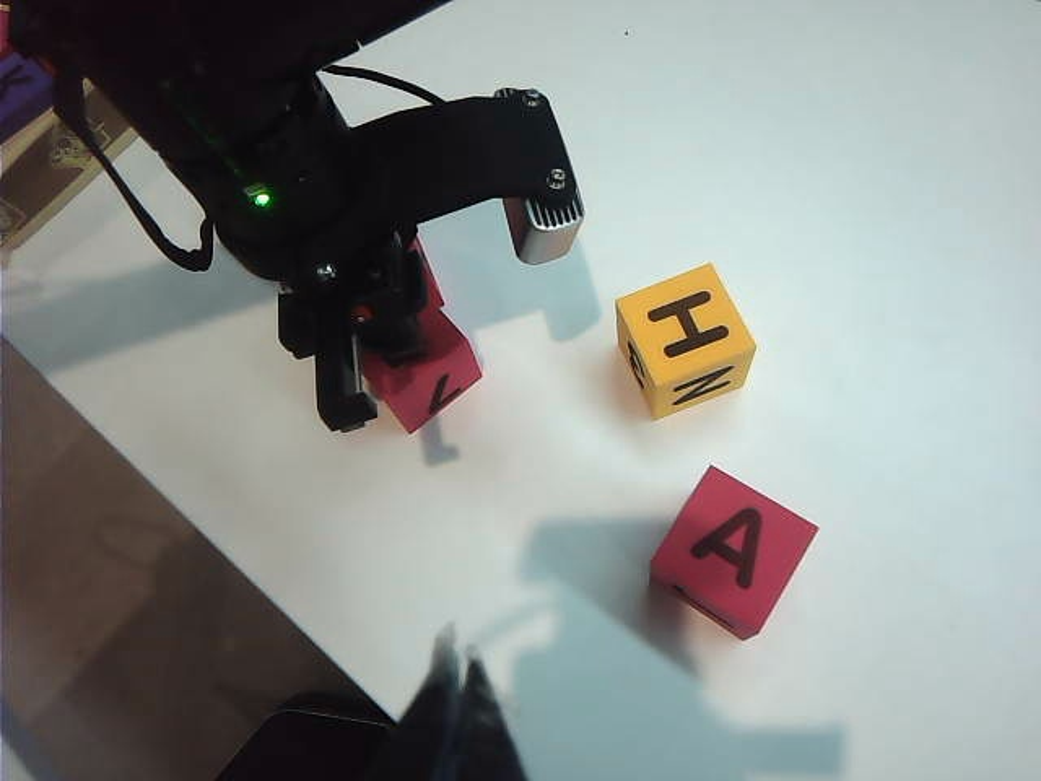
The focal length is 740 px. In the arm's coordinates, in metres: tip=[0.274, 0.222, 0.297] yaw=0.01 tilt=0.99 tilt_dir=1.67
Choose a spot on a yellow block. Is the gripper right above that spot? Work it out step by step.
Yellow block: pixel (685, 340)
Going straight down, the gripper lands at: (591, 718)
Offset right in the image ≈ 0.051 m
Offset up in the image ≈ 0.162 m
Image right, in the arm's axes = (cos(yaw), sin(yaw)) = (cos(0.01), sin(0.01)) = (1.000, 0.010)
Image up, in the arm's axes = (-sin(yaw), cos(yaw)) = (-0.010, 1.000)
Move = offset right × image right + offset up × image up = 0.051 × (1.000, 0.010) + 0.162 × (-0.010, 1.000) = (0.049, 0.163) m
New position = tip + move = (0.274, 0.222) + (0.049, 0.163) = (0.323, 0.385) m
Length of the move = √(0.049² + 0.163²) = 0.170 m
Lined up (within 0.02 m)? 0.170 ≥ 0.02, so no
